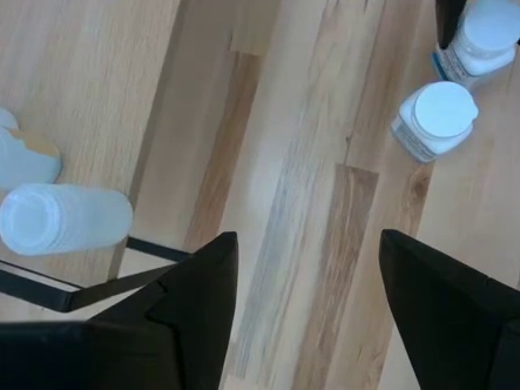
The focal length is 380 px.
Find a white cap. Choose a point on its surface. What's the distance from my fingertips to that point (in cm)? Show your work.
Where the fingertips would meet: pixel (308, 249), depth ≈ 11.0 cm
White cap: pixel (446, 109), depth ≈ 26.1 cm
Forward = object depth - fingertip depth = 26.1 - 11.0 = 15.1 cm
Right of the fingertips ≈ 10.9 cm
Down from the fingertips ≈ -6.9 cm
Distance = √(forward² + right² + down²) = √(15.1² + 10.9² + (-6.9)²) = 19.9 cm
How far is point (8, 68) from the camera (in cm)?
24.2
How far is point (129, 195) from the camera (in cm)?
22.3
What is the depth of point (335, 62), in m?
0.361
